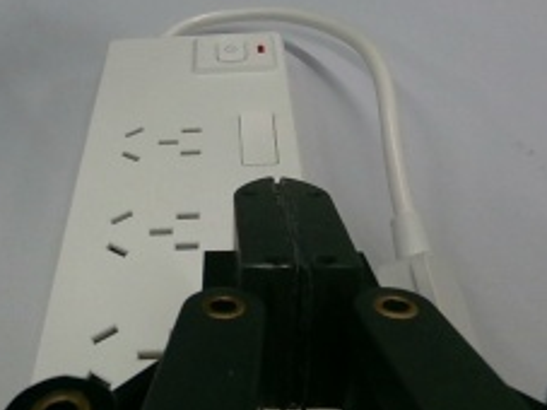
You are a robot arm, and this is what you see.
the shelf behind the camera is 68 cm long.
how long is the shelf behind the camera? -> the shelf behind the camera is 68 cm long.
Check: the main switch @ (232, 51) nearer than 54 centimetres to camera? -> Yes.
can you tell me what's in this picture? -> a closed black gripper is in front of a white power strip with a white cord, on a plain pale surface.
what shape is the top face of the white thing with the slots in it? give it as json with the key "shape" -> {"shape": "rectangle"}
Give me the difference in range between the spot at (10, 143) and the spot at (271, 377), the first being farther. -> 15.7 centimetres.
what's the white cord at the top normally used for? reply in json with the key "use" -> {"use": "carrying electricity"}
How much extra distance from the camera does the spot at (283, 138) have compared with the spot at (292, 242)? -> 11.9 centimetres.
